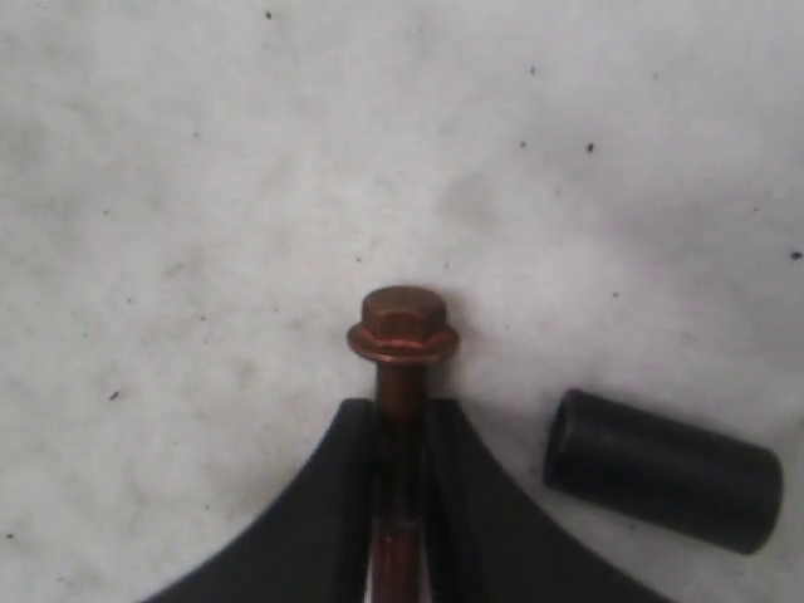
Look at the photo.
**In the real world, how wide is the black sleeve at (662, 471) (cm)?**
1.7 centimetres

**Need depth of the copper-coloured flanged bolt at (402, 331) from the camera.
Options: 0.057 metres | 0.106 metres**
0.106 metres

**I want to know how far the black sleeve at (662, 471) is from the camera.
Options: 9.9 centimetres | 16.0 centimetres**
9.9 centimetres

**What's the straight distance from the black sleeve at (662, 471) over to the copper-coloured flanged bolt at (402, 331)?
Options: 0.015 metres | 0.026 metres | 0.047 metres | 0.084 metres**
0.047 metres

